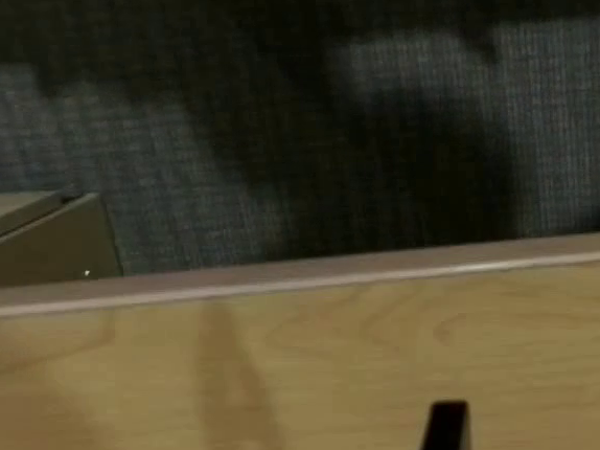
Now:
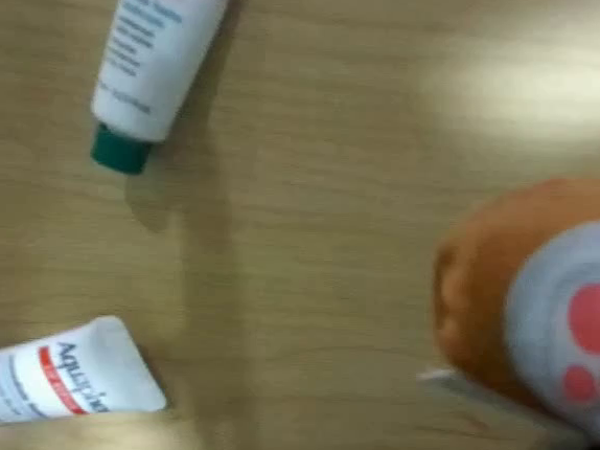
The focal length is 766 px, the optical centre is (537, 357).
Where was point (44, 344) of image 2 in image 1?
out of view
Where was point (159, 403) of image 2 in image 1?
out of view
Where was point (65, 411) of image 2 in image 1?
out of view
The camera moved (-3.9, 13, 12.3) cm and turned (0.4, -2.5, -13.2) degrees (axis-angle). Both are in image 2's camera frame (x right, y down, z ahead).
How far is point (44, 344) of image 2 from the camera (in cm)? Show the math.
Same point in image 1: out of view, so can't triangulate
Estimated depth: about 20.0 cm
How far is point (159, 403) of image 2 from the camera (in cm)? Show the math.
Same point in image 1: out of view, so can't triangulate
Estimated depth: about 21.2 cm
